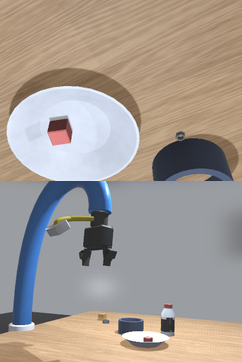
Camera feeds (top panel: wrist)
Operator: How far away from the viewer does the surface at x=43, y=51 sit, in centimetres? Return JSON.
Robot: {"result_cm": 35.5}
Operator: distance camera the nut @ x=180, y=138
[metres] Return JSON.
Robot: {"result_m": 0.420}
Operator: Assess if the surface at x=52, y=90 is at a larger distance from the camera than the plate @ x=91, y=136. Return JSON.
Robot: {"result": false}
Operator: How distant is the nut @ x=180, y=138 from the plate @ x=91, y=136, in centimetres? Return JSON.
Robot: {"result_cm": 10.4}
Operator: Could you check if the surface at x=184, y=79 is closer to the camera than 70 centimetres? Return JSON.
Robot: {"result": true}
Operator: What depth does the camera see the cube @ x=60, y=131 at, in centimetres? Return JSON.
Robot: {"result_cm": 38.3}
